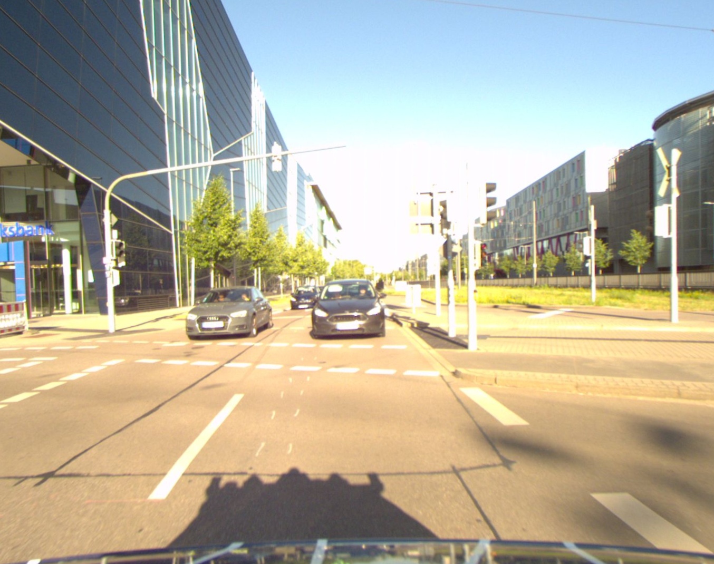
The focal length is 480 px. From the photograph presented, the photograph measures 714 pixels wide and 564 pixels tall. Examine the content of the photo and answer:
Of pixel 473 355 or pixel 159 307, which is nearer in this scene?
pixel 473 355

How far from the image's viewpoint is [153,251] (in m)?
27.5

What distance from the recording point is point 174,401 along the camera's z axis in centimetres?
630

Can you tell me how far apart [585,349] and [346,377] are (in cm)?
379

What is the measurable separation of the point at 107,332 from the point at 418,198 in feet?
38.3

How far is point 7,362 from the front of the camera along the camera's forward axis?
32.1 ft

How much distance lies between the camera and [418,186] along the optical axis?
55.8 ft

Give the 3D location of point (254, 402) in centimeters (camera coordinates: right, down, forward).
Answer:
(-139, 160, 621)

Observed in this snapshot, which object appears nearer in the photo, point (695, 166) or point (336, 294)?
point (336, 294)

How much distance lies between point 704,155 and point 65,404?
8232 centimetres

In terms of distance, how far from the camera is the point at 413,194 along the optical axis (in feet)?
56.0

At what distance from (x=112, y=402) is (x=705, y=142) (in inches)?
3241

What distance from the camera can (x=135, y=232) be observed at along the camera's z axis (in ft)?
83.3

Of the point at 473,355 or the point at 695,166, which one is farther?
the point at 695,166

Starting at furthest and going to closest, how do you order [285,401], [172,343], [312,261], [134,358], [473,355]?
[312,261], [172,343], [134,358], [473,355], [285,401]

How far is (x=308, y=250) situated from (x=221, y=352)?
44.4m

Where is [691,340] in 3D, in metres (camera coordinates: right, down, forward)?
(5.48, 0.98, 8.40)

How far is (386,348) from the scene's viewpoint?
817 cm

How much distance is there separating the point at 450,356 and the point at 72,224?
25.0 meters

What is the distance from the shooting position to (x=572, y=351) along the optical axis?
7.60m

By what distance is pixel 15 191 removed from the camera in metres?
25.3

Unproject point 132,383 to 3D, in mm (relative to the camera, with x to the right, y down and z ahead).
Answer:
(-3719, 1668, 7519)

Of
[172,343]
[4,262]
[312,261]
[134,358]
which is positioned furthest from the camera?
[312,261]
